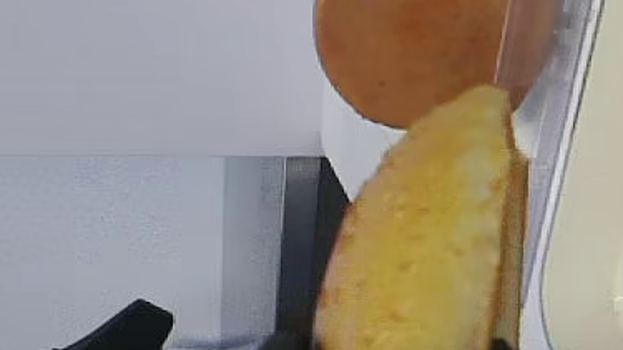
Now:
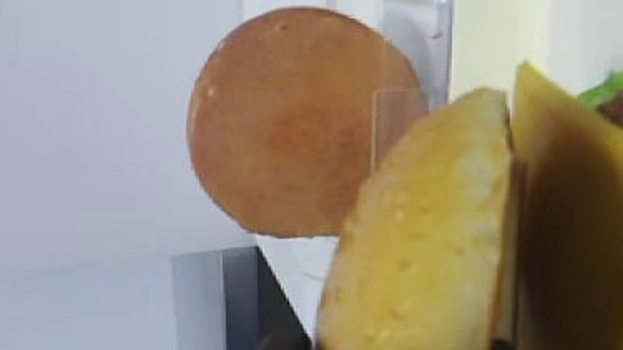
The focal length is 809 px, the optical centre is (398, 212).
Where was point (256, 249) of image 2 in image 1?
[323, 160]
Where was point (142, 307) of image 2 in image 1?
[191, 209]
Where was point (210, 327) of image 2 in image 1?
[264, 233]
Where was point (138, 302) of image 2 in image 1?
[188, 204]
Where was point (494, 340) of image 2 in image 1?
on the gripper
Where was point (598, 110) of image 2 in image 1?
out of view
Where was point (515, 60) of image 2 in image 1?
out of view
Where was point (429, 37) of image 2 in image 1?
out of view
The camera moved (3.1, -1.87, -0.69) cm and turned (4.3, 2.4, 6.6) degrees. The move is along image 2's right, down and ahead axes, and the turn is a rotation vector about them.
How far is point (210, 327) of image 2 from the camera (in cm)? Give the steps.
In image 1: (264, 233)
Lens distortion: small
Corrected for the turn = (264, 233) rotated by (-4.3, -2.4, -6.6) degrees = (235, 312)
Parallax in x = 235 - 210 = 25 px
Pixels from centre = 235 - 398 = -163 px
Depth = (focal length · move right - pixels from centre · move ahead) / parallax = (809 · 3.1 - (-163) · (-0.69)) / 25 = (2507.9 - 112.47) / 25 = 2395.43 / 25 = 95.8 cm
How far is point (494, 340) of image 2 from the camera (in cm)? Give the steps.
In image 1: it moves with the camera, so can't triangulate
Depth by eye ≈ 11.5 cm
